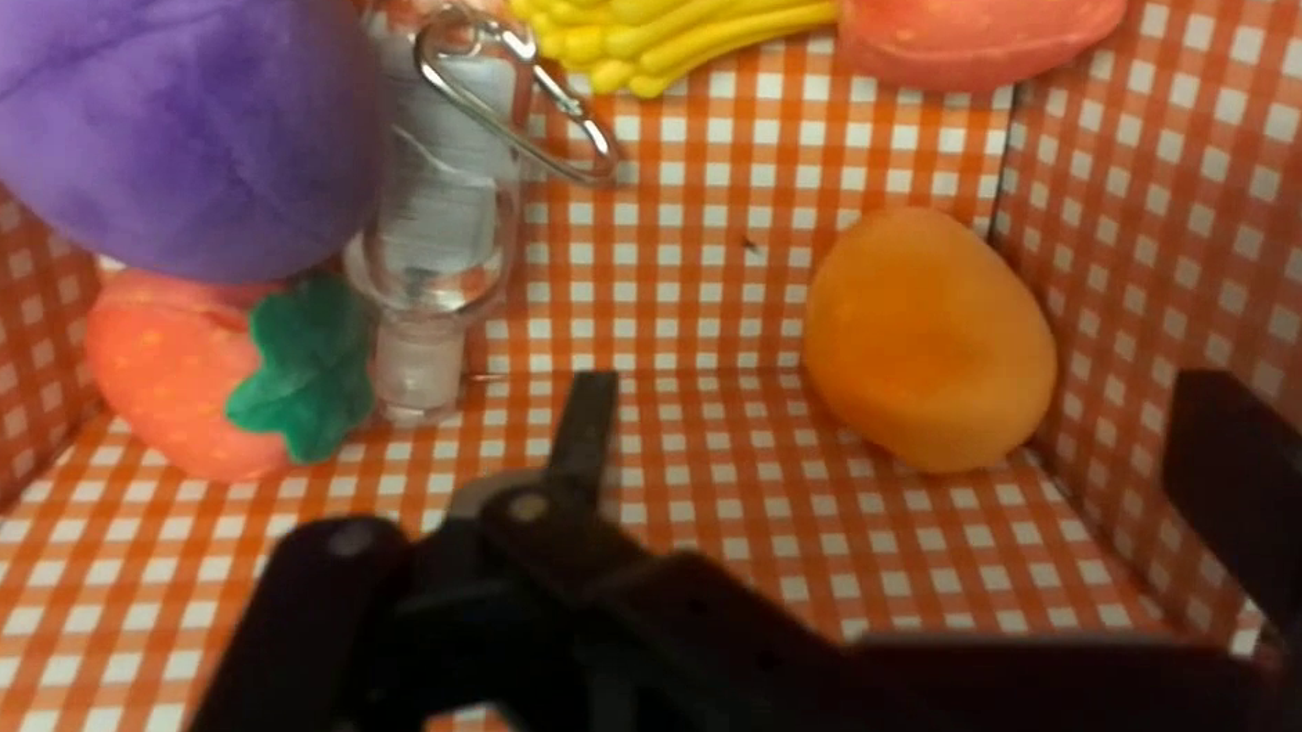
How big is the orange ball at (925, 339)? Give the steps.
True size ≈ 5.9 cm
Edge pixels: (820, 262), (1037, 422)
Apparent size = √((1037 - 820)² + (422 - 262)²) = 270 px
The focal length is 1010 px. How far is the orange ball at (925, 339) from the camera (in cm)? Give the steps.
Depth = focal length · true size / apparent size = 1010 · 5.9 / 270 = 22.1 cm
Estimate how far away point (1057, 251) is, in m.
0.224
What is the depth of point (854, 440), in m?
0.244
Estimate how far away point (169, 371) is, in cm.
19.3
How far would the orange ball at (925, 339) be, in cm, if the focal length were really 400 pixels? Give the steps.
Depth = focal length · true size / apparent size = 400 · 5.9 / 270 = 8.7 cm
